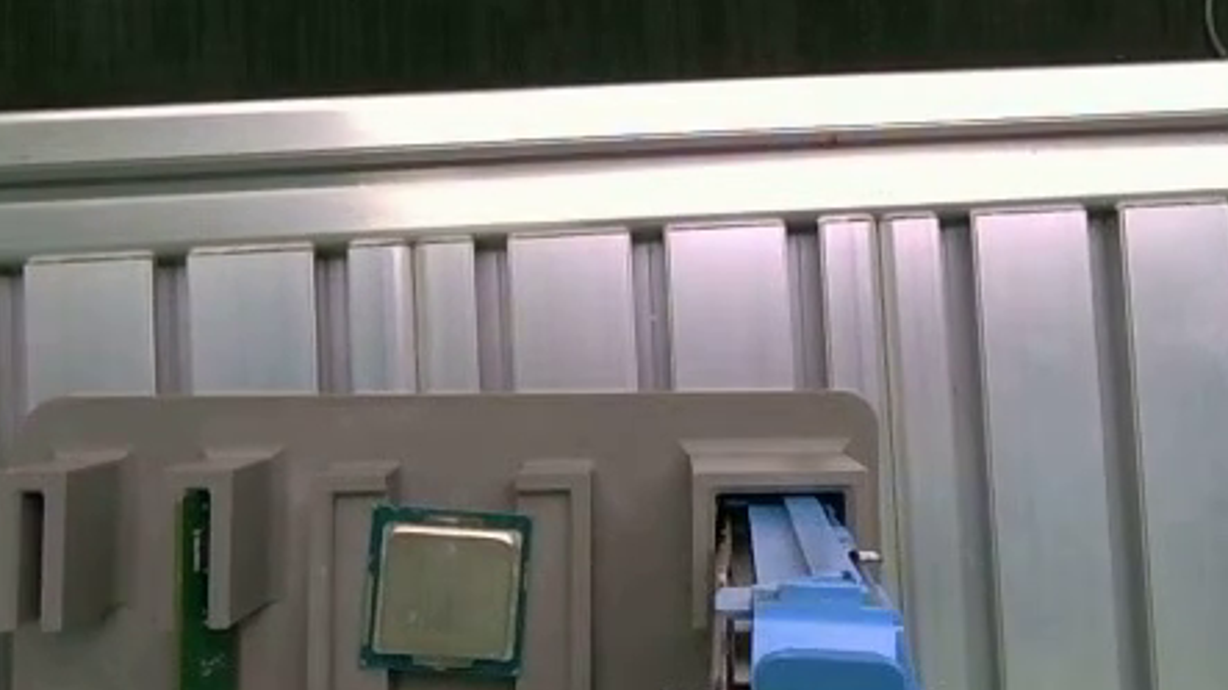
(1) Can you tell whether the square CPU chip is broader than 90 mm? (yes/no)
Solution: no
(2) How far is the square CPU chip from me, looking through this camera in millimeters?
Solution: Its depth is about 251 mm.
